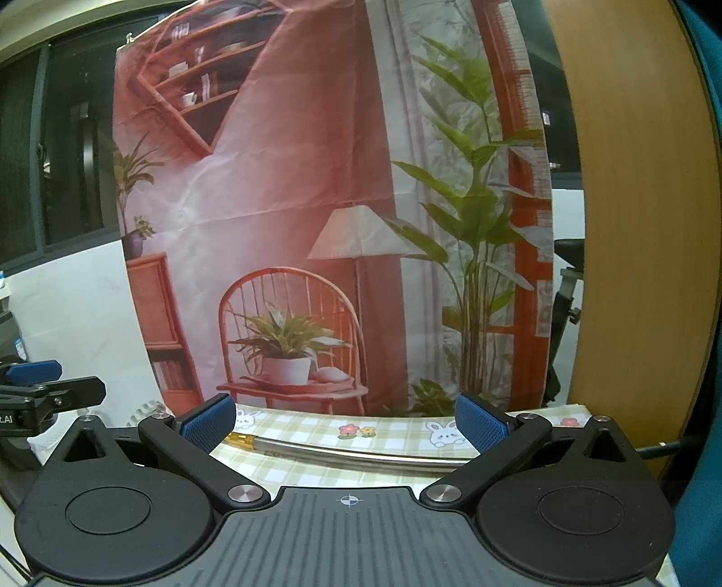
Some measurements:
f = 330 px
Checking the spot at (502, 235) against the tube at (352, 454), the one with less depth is the tube at (352, 454).
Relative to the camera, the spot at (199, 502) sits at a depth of 2 inches.
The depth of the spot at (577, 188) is 40 inches.
